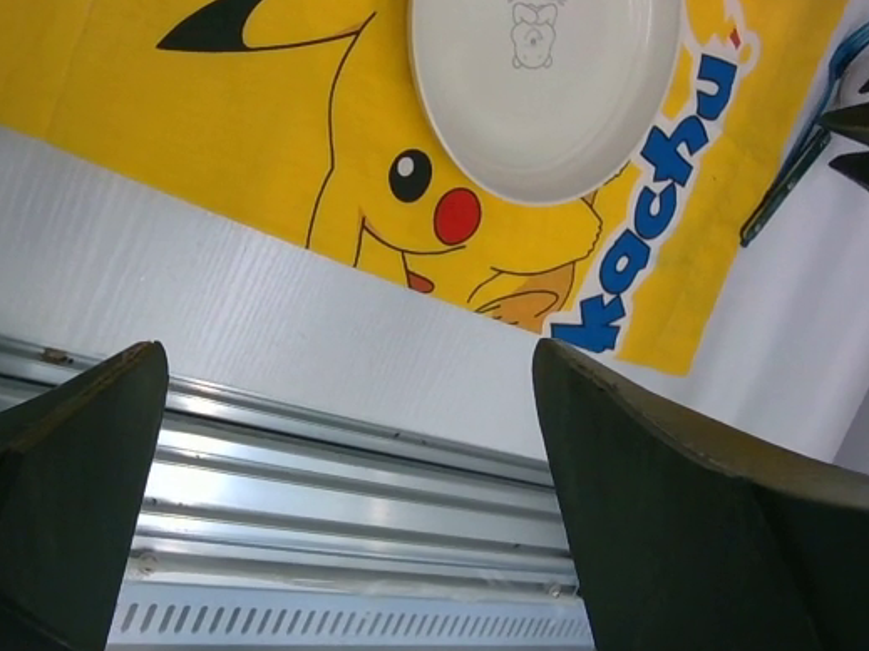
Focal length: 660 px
**Fingertips: closer than 200 millimetres to the plate seen at (545,29)? Yes or no?**
No.

